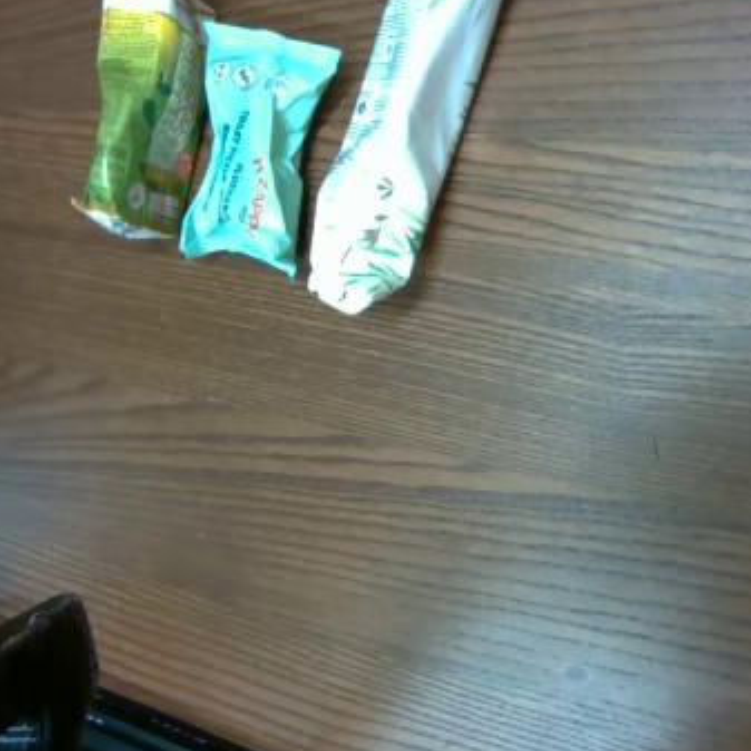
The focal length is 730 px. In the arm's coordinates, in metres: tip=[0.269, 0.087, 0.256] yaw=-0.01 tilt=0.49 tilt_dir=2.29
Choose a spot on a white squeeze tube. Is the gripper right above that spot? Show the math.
White squeeze tube: pixel (353, 210)
Spot straight below the gripper: (627, 408)
Error right in the picture ≈ -0.131 m
Error up in the picture ≈ 0.095 m
Picture right, in the arm's axes = (cos(yaw), sin(yaw)) = (cos(-0.01), sin(-0.01)) = (1.000, -0.010)
Picture up, in the arm's axes = (-sin(yaw), cos(yaw)) = (0.010, 1.000)
Move = error right * picture right + error up * picture up = -0.131 * (1.000, -0.010) + 0.095 * (0.010, 1.000) = (-0.130, 0.096) m
Target = tip + move = (0.269, 0.087) + (-0.130, 0.096) = (0.139, 0.183) m
Length of the move = sqrt((-0.130)^2 + 0.096^2) = 0.162 m
Lined up (within 0.02 m)? 0.162 >= 0.02, so no
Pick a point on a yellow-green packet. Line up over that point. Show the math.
Yellow-green packet: pixel (130, 203)
Spot straight below the gripper: (627, 408)
Error right in the picture ≈ -0.256 m
Error up in the picture ≈ 0.101 m
Picture right, in the arm's axes = (cos(yaw), sin(yaw)) = (cos(-0.01), sin(-0.01)) = (1.000, -0.010)
Picture up, in the arm's axes = (-sin(yaw), cos(yaw)) = (0.010, 1.000)
Move = error right * picture right + error up * picture up = -0.256 * (1.000, -0.010) + 0.101 * (0.010, 1.000) = (-0.255, 0.104) m
Target = tip + move = (0.269, 0.087) + (-0.255, 0.104) = (0.014, 0.191) m
Length of the move = sqrt((-0.255)^2 + 0.104^2) = 0.275 m
Lined up already (within 0.02 m)? 0.275 >= 0.02, so no
